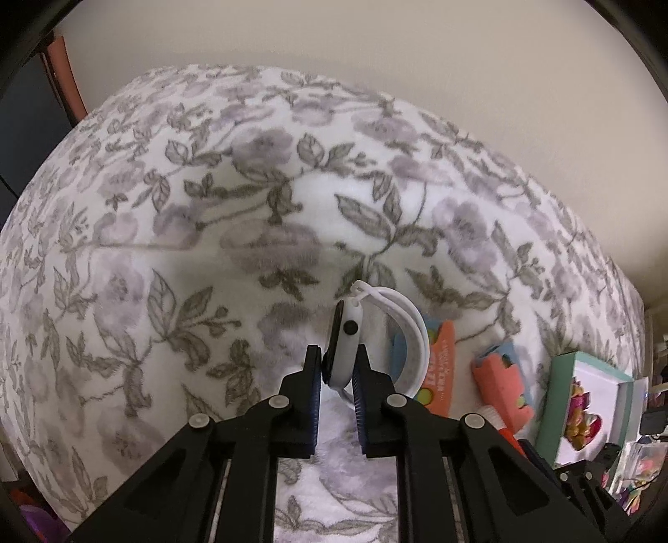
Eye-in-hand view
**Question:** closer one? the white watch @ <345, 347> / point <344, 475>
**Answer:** The white watch @ <345, 347> sits closer.

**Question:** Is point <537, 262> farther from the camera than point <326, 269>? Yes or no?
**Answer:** yes

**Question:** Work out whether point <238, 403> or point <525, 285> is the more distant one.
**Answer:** Point <525, 285>, I'd say.

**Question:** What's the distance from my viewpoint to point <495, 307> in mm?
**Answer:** 183mm or so.

